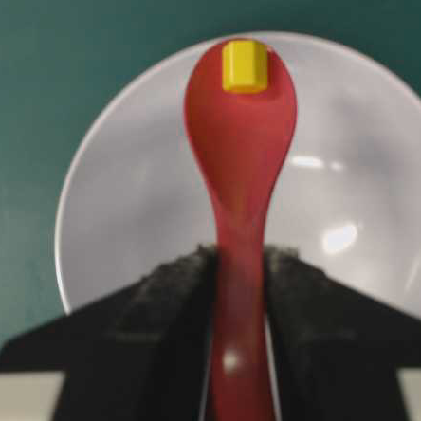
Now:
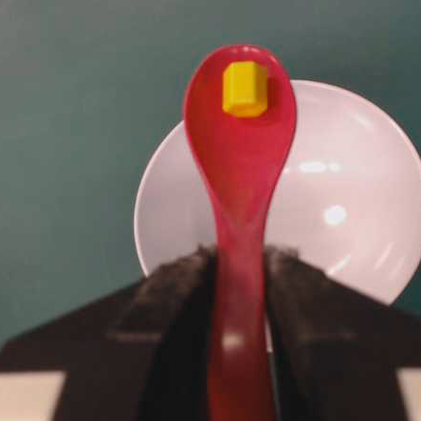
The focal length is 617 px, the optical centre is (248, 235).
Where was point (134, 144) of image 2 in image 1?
[64, 110]
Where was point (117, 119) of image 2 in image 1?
[40, 75]
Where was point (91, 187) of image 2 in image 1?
[11, 170]
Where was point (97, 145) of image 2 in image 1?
[16, 111]
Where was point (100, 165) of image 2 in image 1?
[21, 139]
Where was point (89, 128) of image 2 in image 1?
[5, 87]
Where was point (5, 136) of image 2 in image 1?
out of view
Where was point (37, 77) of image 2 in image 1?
out of view
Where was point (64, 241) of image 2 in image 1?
out of view
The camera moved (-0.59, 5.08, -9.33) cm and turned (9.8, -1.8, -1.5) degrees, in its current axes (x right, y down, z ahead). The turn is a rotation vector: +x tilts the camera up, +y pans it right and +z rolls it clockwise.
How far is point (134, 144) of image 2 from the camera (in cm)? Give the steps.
In image 1: (64, 110)
Lens distortion: small
Corrected for the turn = (64, 110) rotated by (-9.8, 1.8, 1.5) degrees = (90, 213)
Disparity in y = 213 - 144 = 69 px
Pixels from centre = 213 - 235 = -22 px
Depth = (focal length × move down - pixels from centre × move ahead) / disparity = (617 × 5.08 - (-22) × (-9.33)) / 69 = (3134.36 - 205.26) / 69 = 2929.1 / 69 = 42.5 cm
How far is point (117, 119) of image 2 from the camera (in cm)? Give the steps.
In image 1: (40, 75)
Lens distortion: small
Corrected for the turn = (40, 75) rotated by (-9.8, 1.8, 1.5) degrees = (70, 180)
Disparity in y = 180 - 119 = 61 px
Pixels from centre = 180 - 235 = -55 px
Depth = (focal length × move down - pixels from centre × move ahead) / disparity = (617 × 5.08 - (-55) × (-9.33)) / 61 = (3134.36 - 513.15) / 61 = 2621.21 / 61 = 43.0 cm
